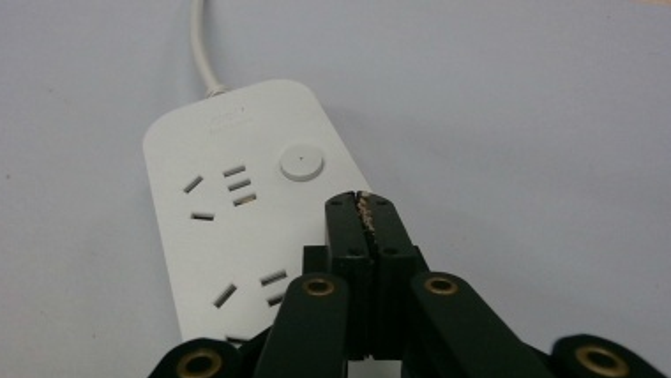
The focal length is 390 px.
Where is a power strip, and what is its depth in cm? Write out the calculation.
Position in the image: (251, 163)
Edges: (161, 230), (367, 188)
Size in the image = √((367 - 161)² + (230 - 188)²) = 210 px
Physical size ≈ 6.5 cm
Depth = focal length × physical size / size in the image = 390 × 6.5 / 210 = 12.1 cm
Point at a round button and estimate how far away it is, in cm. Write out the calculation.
Position in the image: (302, 159)
Edges: (281, 163), (324, 163)
Size in the image = 324 - 281 = 43 px
Physical size ≈ 1.4 cm
Depth = focal length × physical size / size in the image = 390 × 1.4 / 43 = 12.7 cm
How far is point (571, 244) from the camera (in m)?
0.144
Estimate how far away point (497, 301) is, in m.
0.133
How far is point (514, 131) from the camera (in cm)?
17.7
